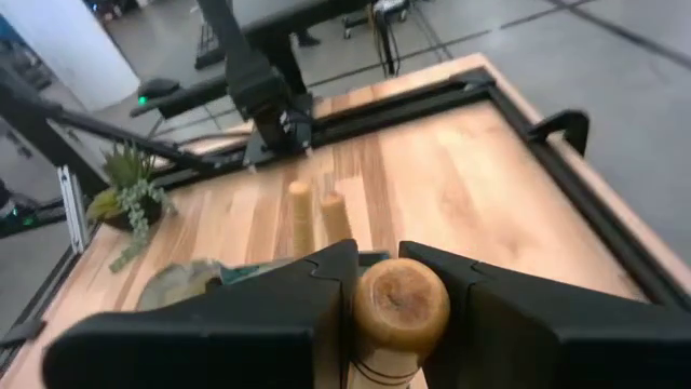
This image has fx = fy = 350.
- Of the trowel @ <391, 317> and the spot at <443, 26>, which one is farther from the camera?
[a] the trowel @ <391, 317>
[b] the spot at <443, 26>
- [b] the spot at <443, 26>
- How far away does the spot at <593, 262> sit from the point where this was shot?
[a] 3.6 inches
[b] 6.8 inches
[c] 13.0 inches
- [c] 13.0 inches
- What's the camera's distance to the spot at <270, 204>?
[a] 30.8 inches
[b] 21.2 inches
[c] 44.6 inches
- [b] 21.2 inches
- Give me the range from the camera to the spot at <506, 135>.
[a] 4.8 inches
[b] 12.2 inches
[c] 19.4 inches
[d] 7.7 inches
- [c] 19.4 inches
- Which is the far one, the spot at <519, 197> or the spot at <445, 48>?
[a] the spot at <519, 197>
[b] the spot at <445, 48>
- [b] the spot at <445, 48>
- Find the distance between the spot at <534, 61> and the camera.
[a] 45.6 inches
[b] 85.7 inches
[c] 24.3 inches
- [b] 85.7 inches
